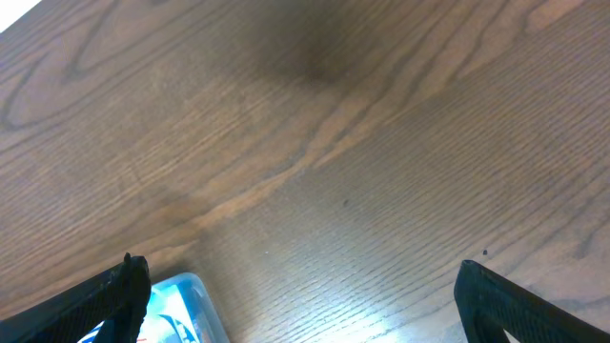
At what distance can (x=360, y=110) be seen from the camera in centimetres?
29.3

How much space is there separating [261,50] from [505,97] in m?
0.232

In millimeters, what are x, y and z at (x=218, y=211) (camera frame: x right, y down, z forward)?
(-85, 42, 314)

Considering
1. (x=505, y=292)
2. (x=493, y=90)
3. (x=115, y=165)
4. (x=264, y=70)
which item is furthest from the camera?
(x=115, y=165)

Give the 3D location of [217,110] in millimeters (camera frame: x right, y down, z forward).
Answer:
(-87, -61, 320)

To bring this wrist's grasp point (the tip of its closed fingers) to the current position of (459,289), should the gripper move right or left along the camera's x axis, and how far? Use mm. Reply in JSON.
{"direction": "right", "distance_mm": 49}

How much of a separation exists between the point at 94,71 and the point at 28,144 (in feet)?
0.394

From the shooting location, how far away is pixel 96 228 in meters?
0.339

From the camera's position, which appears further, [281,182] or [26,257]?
[26,257]

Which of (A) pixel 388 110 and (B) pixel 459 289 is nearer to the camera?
(B) pixel 459 289

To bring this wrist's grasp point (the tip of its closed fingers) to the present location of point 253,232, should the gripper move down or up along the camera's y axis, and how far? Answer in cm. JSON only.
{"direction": "down", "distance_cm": 2.7}

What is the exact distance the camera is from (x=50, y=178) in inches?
13.93

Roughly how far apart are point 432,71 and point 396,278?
0.192 meters

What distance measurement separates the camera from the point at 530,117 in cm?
26.6

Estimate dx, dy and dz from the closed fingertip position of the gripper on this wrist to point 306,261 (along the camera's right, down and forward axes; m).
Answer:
(0.004, 0.052, 0.200)

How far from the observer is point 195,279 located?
30.4 centimetres

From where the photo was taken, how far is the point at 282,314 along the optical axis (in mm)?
296

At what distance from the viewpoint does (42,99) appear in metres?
0.361

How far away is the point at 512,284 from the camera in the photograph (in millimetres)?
76

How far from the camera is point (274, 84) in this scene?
31.0 cm

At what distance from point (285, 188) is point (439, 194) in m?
0.142

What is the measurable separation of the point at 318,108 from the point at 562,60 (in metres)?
0.214

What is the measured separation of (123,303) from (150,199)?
27.2cm

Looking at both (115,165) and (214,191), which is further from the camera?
(115,165)

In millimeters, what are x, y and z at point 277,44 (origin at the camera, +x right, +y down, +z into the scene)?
(-25, -127, 311)

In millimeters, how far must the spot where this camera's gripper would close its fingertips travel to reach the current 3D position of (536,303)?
59

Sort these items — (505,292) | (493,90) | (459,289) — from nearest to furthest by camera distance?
(505,292)
(459,289)
(493,90)
